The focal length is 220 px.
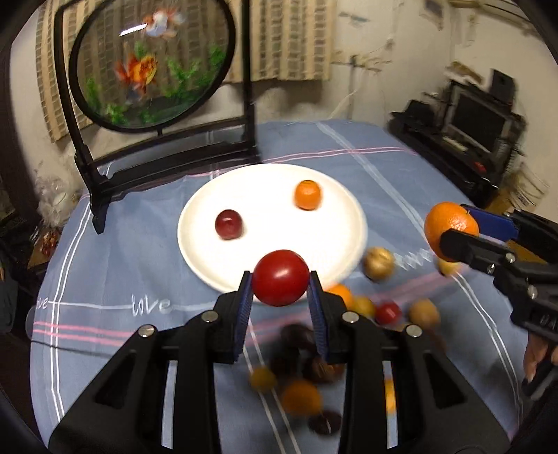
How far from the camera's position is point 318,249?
280 millimetres

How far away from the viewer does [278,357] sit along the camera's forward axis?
17.4 centimetres

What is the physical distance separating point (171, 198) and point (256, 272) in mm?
316

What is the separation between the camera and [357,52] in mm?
825

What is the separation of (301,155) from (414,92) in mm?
1276

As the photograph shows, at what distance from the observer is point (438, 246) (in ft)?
0.35

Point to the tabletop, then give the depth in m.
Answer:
(115, 265), 0.249 m

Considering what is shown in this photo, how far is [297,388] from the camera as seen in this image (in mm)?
145

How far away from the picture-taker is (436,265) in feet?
0.84

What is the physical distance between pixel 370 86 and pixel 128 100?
121.2cm

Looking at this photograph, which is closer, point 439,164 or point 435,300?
point 435,300

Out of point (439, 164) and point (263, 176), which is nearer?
point (263, 176)

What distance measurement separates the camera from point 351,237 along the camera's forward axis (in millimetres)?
275

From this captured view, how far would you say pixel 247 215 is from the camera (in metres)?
0.32

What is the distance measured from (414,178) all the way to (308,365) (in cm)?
41.7

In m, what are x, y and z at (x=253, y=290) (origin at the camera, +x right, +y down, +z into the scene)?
(-0.014, 0.036, 0.108)

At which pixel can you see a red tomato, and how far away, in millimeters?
(281, 278), 101 millimeters

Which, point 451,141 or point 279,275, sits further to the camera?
point 451,141

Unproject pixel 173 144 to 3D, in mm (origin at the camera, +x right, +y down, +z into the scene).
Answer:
(-283, -206, 503)
